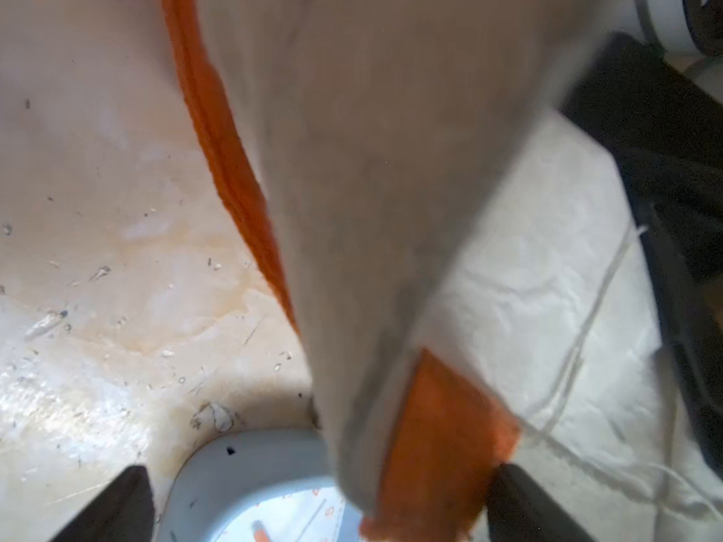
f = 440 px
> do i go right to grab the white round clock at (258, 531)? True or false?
false
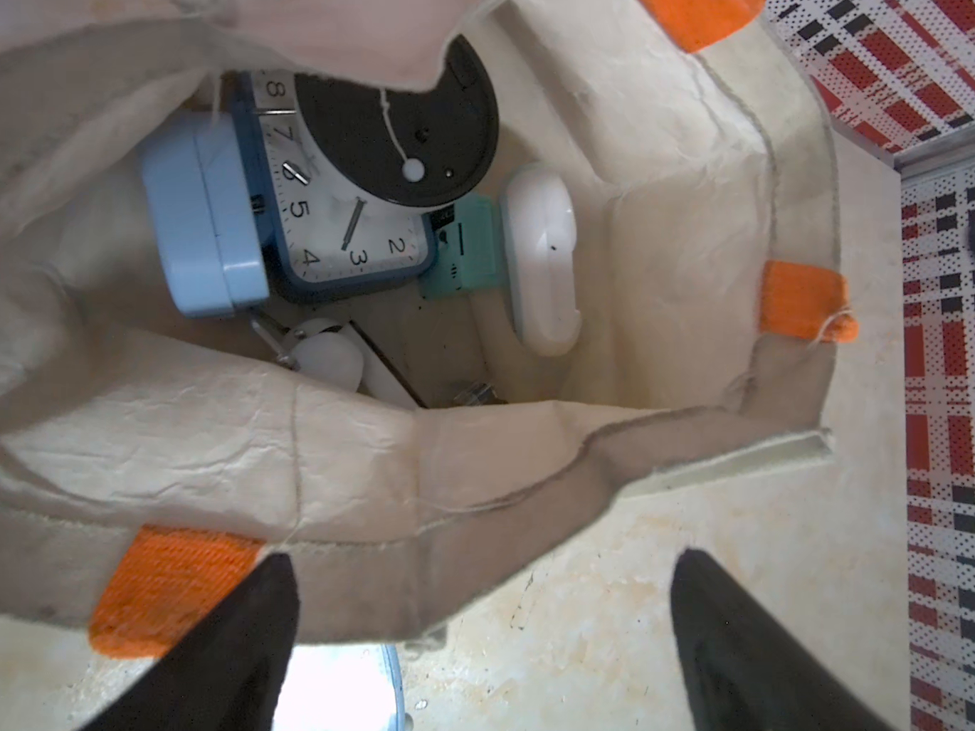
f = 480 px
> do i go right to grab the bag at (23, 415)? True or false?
false
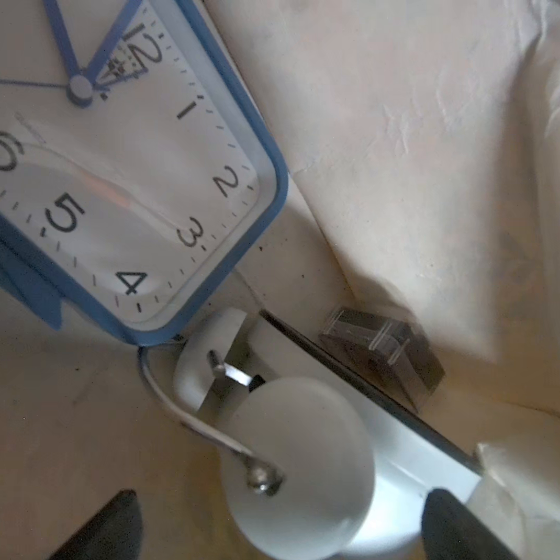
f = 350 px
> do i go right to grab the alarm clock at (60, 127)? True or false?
false
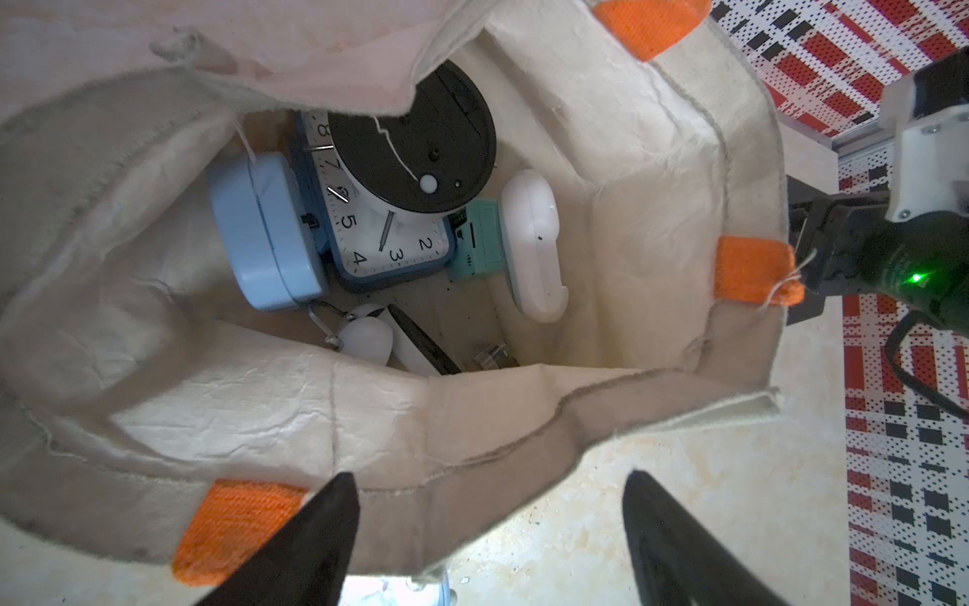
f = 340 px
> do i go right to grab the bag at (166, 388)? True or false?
false
